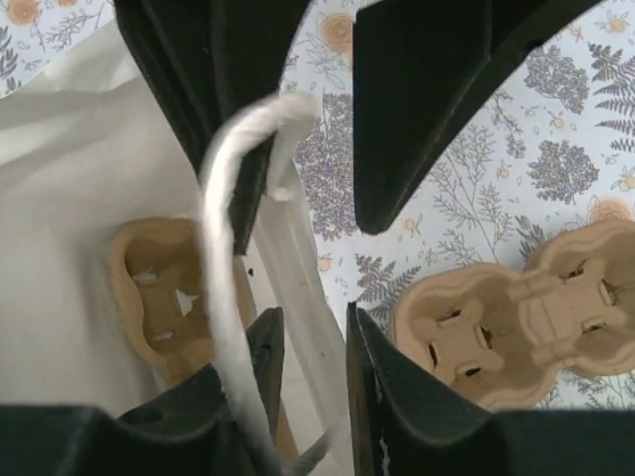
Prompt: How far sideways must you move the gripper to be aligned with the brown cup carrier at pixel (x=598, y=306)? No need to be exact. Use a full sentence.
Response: In the left-right direction, the brown cup carrier at pixel (x=598, y=306) is displaced from the claw by 221 mm right.

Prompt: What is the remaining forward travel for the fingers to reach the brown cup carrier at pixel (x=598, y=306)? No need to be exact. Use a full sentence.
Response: Projected onto the approach axis, the distance from the fingertips to the brown cup carrier at pixel (x=598, y=306) comes to 151 mm.

